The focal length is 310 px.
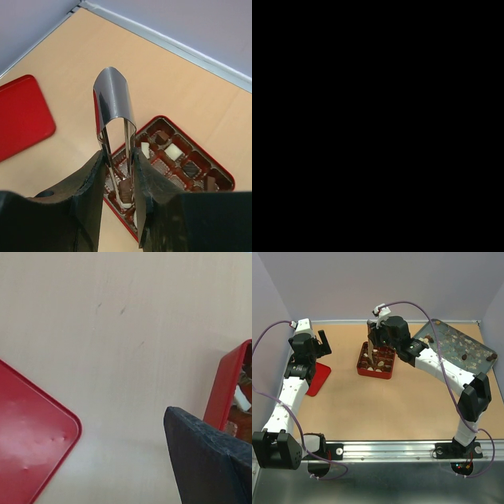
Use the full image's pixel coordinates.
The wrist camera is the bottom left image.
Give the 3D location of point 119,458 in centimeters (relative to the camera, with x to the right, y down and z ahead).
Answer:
(-0.9, 9.7, 37.9)

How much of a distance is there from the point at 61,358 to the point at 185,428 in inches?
11.86

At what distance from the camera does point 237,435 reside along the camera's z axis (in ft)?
1.328

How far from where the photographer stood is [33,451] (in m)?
0.359

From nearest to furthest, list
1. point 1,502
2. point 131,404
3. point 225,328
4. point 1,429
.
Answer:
point 1,502 < point 1,429 < point 131,404 < point 225,328

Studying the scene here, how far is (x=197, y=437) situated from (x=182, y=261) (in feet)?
1.409

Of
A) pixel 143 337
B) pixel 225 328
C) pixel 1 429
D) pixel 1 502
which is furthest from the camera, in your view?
pixel 225 328

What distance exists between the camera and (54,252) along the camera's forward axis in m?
0.446

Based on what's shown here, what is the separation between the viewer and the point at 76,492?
0.357m

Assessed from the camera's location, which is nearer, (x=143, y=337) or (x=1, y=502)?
(x=1, y=502)

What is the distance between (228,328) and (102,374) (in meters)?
0.198

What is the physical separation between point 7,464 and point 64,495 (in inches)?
2.95

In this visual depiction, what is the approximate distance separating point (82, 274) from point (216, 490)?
405 mm

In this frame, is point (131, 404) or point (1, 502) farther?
point (131, 404)

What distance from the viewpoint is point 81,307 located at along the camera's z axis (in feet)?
1.405

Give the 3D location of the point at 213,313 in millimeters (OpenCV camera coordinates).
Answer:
(126, -94, 469)

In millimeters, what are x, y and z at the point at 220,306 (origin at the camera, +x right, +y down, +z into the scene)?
(137, -105, 475)

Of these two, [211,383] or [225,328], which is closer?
[211,383]

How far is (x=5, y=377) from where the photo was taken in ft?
1.238

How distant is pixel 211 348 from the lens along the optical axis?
0.450 meters

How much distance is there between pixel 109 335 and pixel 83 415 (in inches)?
4.58

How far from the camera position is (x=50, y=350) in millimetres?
401

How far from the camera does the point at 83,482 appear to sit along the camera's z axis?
362 mm
